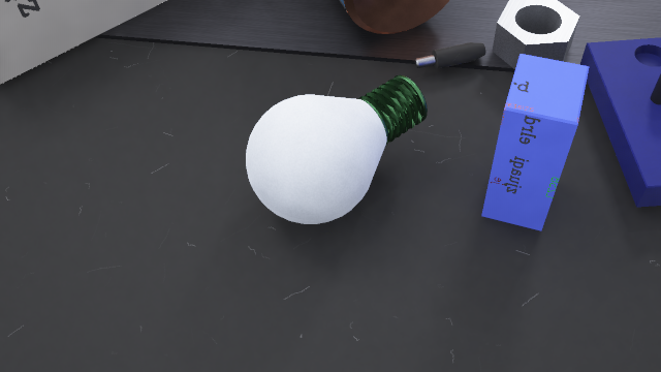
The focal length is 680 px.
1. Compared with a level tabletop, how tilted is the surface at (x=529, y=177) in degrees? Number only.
90
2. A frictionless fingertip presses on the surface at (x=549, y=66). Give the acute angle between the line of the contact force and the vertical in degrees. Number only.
0
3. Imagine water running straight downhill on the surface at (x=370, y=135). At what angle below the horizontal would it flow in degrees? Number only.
57
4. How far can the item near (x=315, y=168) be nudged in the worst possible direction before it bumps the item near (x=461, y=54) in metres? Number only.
0.04
